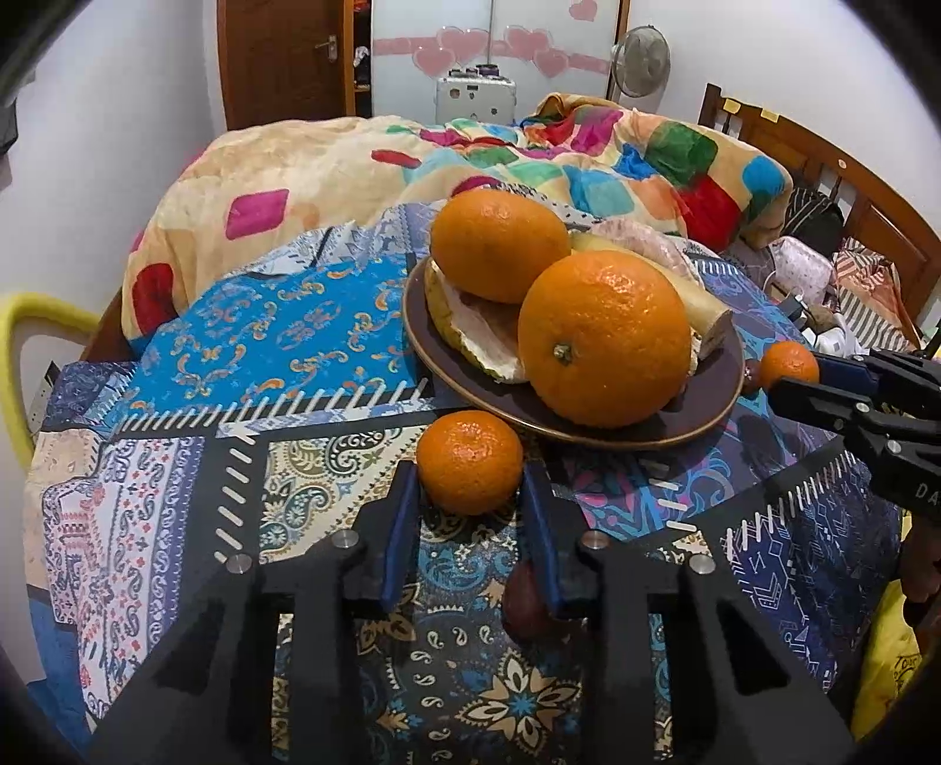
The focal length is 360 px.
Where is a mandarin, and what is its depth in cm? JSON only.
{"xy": [469, 458], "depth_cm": 11.1}
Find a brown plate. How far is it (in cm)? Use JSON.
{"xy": [710, 394], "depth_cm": 14.8}
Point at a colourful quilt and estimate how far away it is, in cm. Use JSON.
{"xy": [259, 187], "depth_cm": 40.7}
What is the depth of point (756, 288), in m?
0.255
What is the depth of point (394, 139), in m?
0.593
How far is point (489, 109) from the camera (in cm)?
129.4
